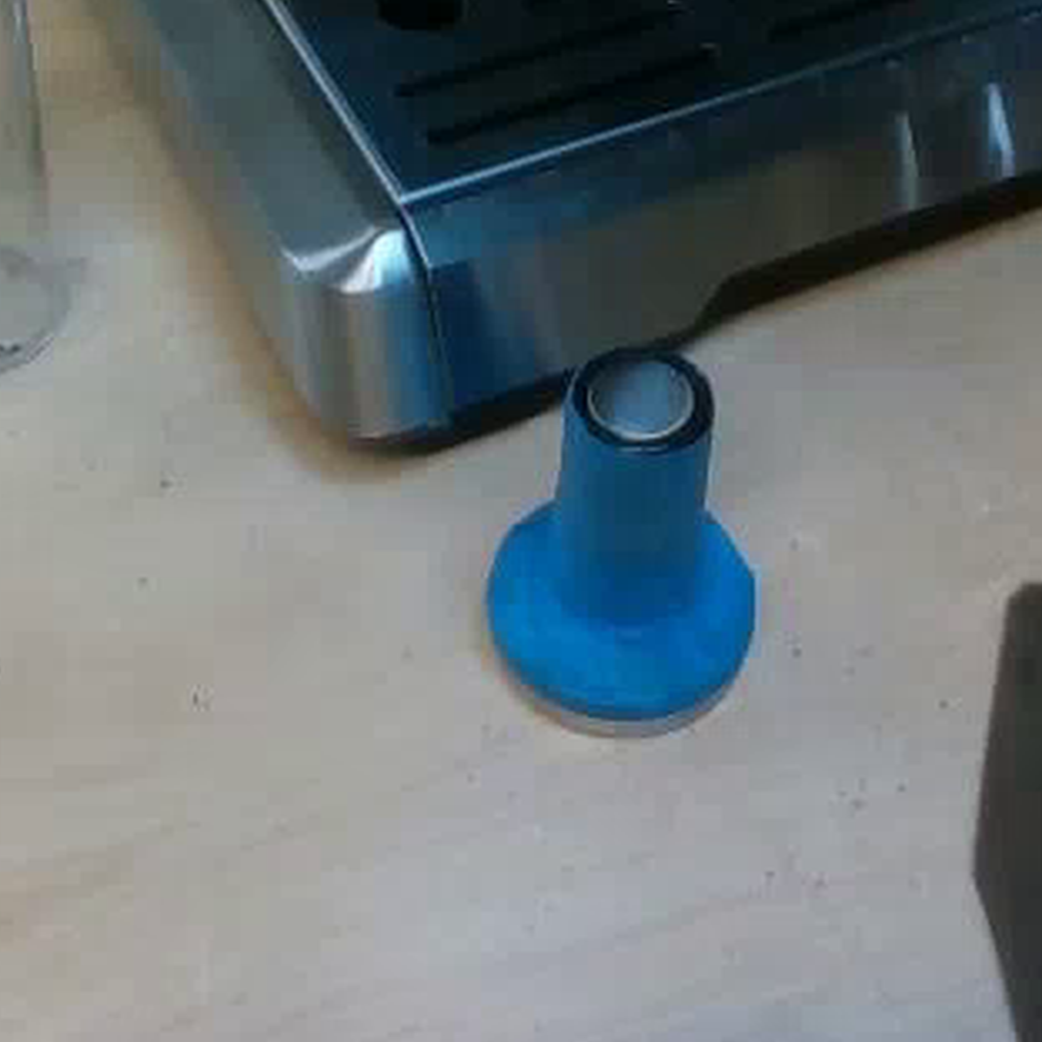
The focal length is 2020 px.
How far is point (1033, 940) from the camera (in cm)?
11.4
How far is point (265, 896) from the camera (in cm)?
35.6
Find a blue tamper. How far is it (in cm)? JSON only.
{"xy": [626, 559], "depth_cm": 35.4}
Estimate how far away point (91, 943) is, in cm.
35.1
